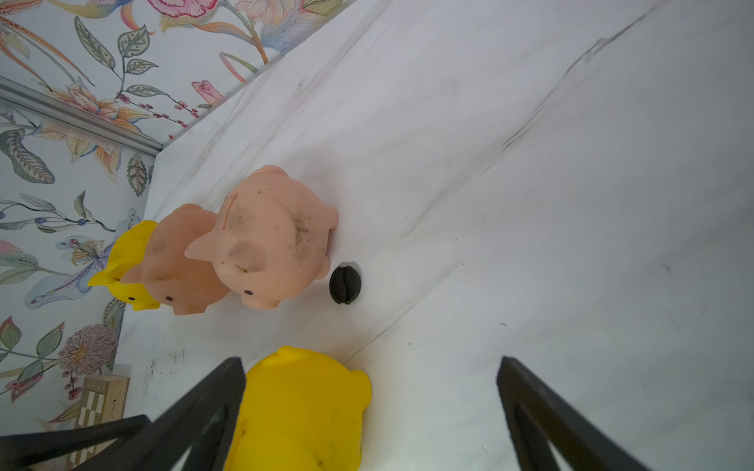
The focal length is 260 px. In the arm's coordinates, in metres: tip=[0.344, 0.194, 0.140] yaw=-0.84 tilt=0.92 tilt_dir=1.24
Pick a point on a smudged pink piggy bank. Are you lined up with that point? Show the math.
Smudged pink piggy bank: at (265, 246)
Where the gripper would land if lowered straight down: (461, 345)
Gap right in the picture: about -0.123 m
Gap up in the picture: about 0.068 m
Picture right, in the arm's axes = (cos(yaw), sin(yaw)) = (cos(-0.84), sin(-0.84)) = (0.667, -0.745)
Picture up, in the arm's axes = (-sin(yaw), cos(yaw)) = (0.745, 0.667)
Move = gap right * picture right + gap up * picture up = -0.123 * (0.667, -0.745) + 0.068 * (0.745, 0.667) = (-0.031, 0.137) m
Goal = tip + move = (0.344, 0.194) + (-0.031, 0.137) = (0.313, 0.331) m
Length of the move = sqrt((-0.031)^2 + 0.137^2) = 0.140 m
Lined up (within 0.02 m)? 0.140 >= 0.02, so no
